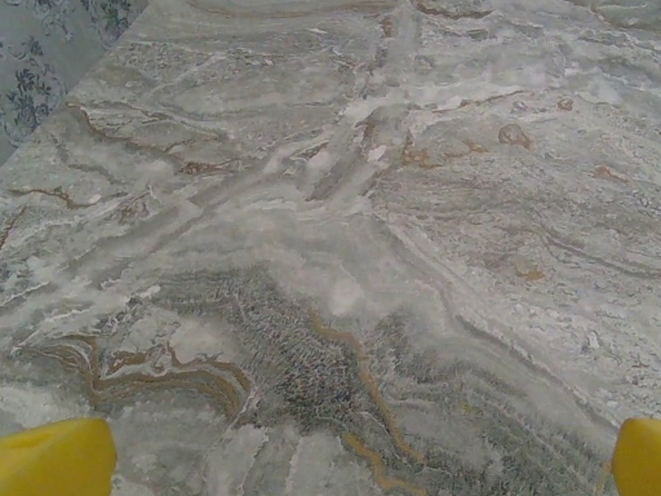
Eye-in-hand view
- Camera distance of pixel (100,125)?
(1) 26 centimetres
(2) 8 centimetres
(3) 15 centimetres
- 1
- Depth estimate for pixel (409,89), please.
(1) 12 centimetres
(2) 109 centimetres
(3) 25 centimetres
(4) 52 centimetres
- 3
- Could you estimate how far pixel (585,419) is from the camera?
(1) 14 centimetres
(2) 2 centimetres
(3) 8 centimetres
(4) 4 centimetres
- 1
- I'd like to know which is nearer the camera: pixel (617,251) or pixel (501,0).
(1) pixel (501,0)
(2) pixel (617,251)
- 2
- Estimate how far pixel (100,125) lies from pixel (501,0) in the physical scene.
(1) 24 centimetres
(2) 15 centimetres
(3) 36 centimetres
(4) 55 centimetres
- 1
- Report the depth value at pixel (183,410).
(1) 16 centimetres
(2) 8 centimetres
(3) 33 centimetres
- 1
- Report the depth value at pixel (548,366).
(1) 3 centimetres
(2) 15 centimetres
(3) 9 centimetres
(4) 5 centimetres
- 2
- Now find how far pixel (617,251) is from pixel (409,89).
(1) 3 centimetres
(2) 6 centimetres
(3) 13 centimetres
- 3
